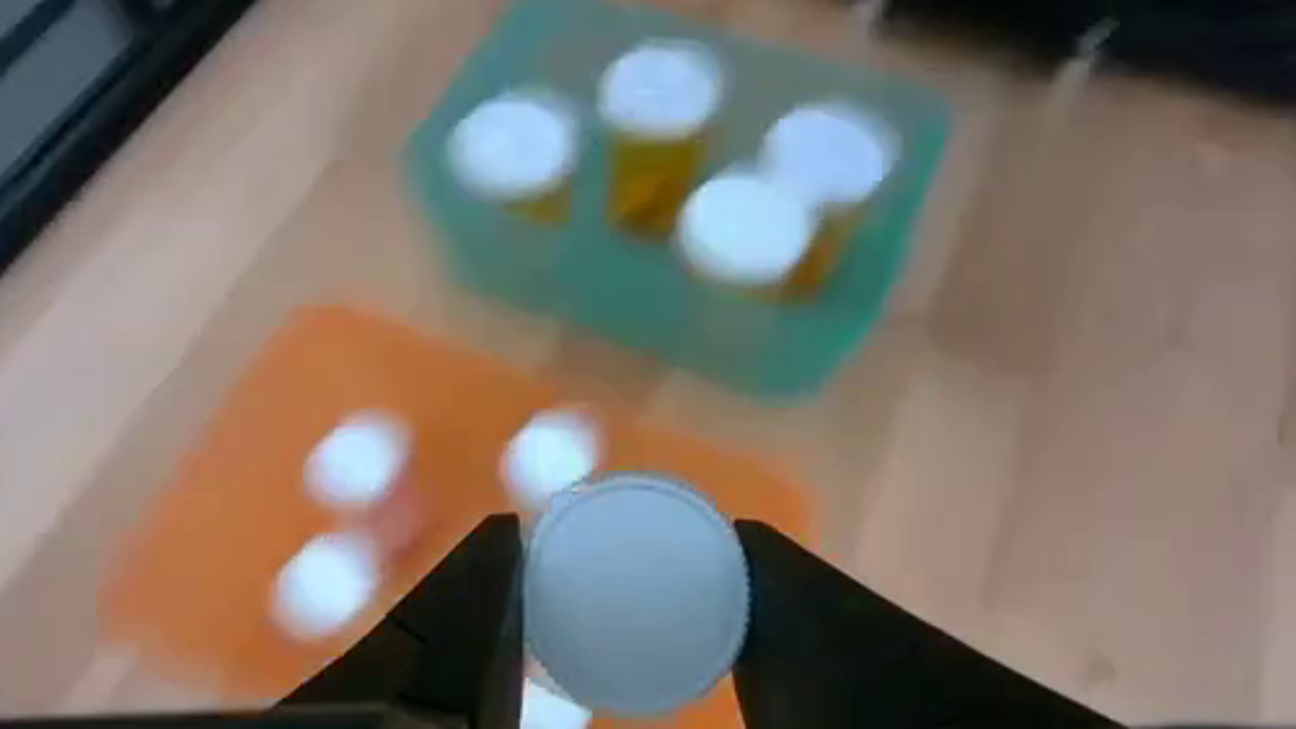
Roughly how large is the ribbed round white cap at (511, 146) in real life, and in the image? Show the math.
Real size ≈ 4.9 cm
Endpoints: (448, 146), (578, 146)
Apparent size = 578 - 448 = 130 px
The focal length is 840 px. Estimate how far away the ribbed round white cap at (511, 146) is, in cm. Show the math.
Distance = focal length * real size / apparent size = 840 * 4.9 / 130 = 31.7 cm
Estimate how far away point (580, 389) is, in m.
0.341
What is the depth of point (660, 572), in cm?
9.6
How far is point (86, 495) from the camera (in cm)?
32.7
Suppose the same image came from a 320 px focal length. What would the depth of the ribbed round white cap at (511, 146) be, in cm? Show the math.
Distance = focal length * real size / apparent size = 320 * 4.9 / 130 = 12.1 cm
